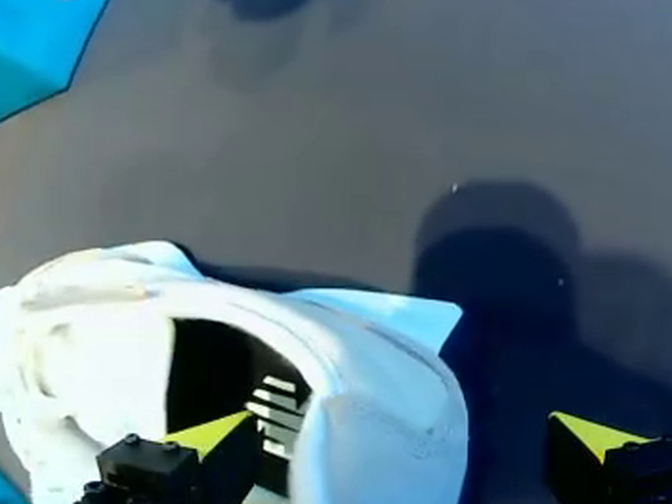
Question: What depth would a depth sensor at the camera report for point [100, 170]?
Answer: Approx. 25.3 cm.

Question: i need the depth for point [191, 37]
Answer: Approx. 24.3 cm.

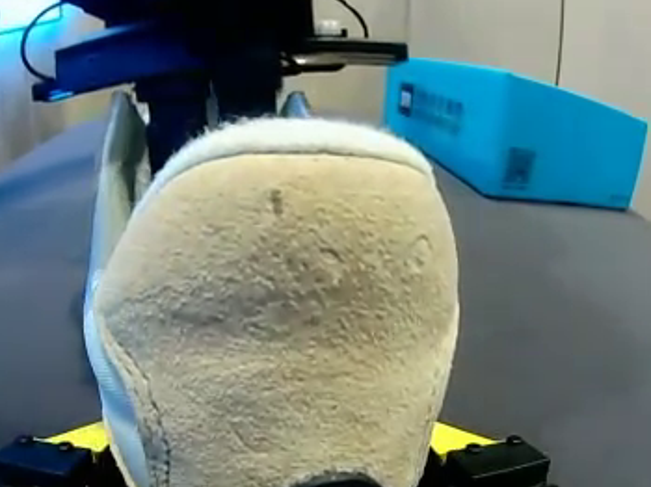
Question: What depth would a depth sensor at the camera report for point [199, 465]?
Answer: Approx. 5.8 cm.

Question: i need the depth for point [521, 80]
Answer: Approx. 35.4 cm.

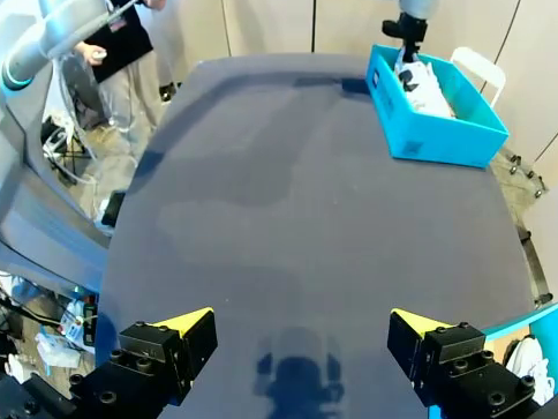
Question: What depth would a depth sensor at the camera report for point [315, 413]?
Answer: Approx. 27.4 cm.

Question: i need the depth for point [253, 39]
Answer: Approx. 162.0 cm.

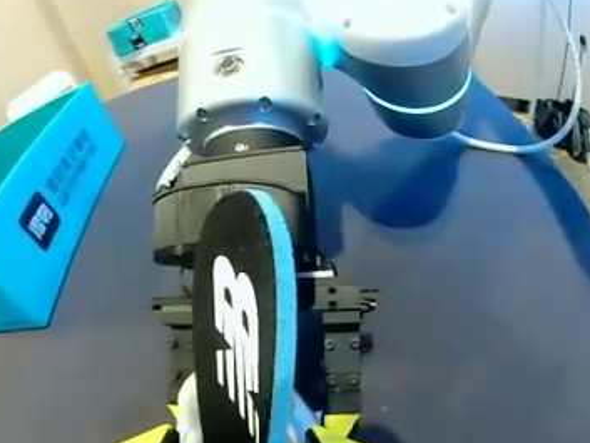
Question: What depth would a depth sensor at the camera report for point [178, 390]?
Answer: Approx. 18.8 cm.

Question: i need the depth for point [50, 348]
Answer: Approx. 29.0 cm.

